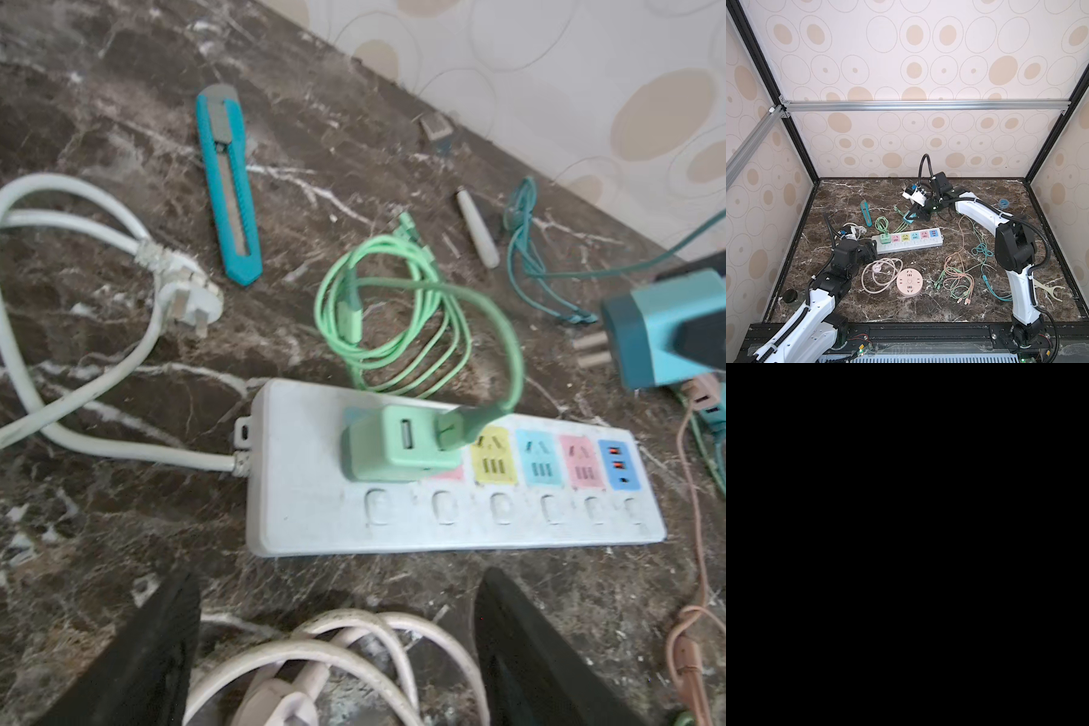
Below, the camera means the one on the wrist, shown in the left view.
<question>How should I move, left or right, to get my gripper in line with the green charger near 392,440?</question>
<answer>Right</answer>
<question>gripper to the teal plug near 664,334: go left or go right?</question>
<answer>Right</answer>
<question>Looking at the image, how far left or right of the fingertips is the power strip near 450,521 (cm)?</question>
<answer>Right: 6.4 centimeters</answer>
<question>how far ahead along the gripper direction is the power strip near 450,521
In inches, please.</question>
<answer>About 3.8 inches</answer>
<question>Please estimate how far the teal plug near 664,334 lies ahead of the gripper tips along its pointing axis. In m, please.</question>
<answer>About 0.102 meters</answer>
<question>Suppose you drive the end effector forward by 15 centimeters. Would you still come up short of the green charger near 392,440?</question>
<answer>No</answer>
